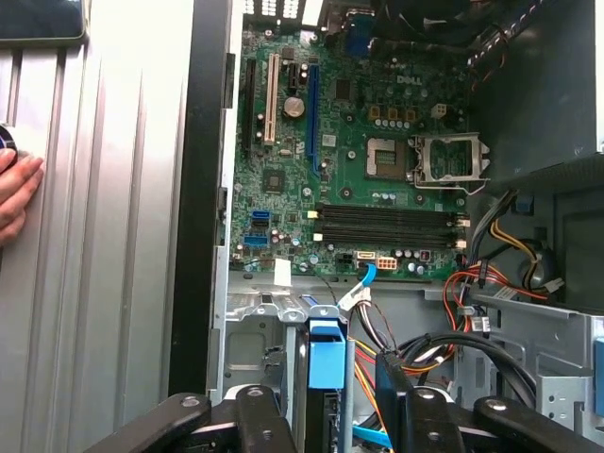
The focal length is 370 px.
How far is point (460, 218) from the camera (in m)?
0.370
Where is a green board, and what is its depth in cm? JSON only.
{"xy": [418, 80], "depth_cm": 38.9}
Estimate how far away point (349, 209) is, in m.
0.368
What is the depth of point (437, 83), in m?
0.391
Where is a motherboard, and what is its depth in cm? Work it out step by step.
Pixel: (332, 200)
Edges: (346, 274), (360, 58)
Size in pixels = sqrt((360 - 346)^2 + (274 - 58)^2) = 216 px
True size: about 22.3 cm
Distance from the camera = focal length * true size / size in pixels = 370 * 22.3 / 216 = 38.2 cm
